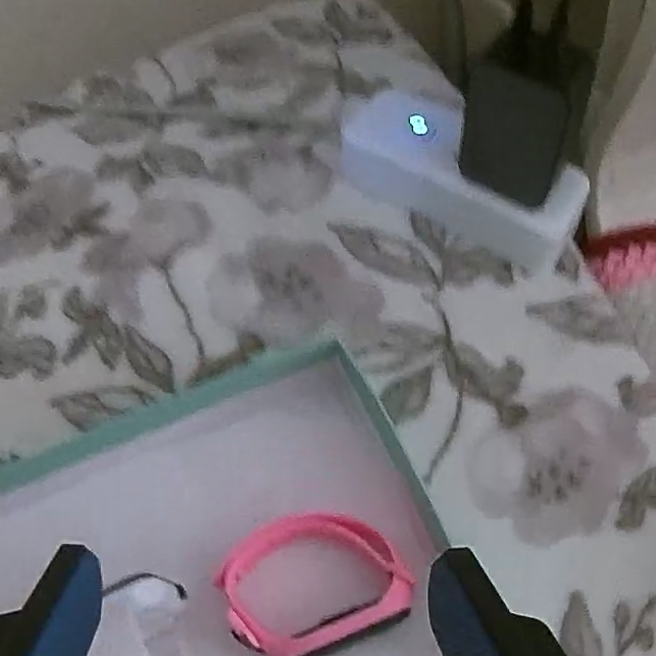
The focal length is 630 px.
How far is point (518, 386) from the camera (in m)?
0.237
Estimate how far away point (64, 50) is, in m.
0.397
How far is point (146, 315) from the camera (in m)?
0.279
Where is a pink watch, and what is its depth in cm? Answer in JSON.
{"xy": [352, 534], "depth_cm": 20.9}
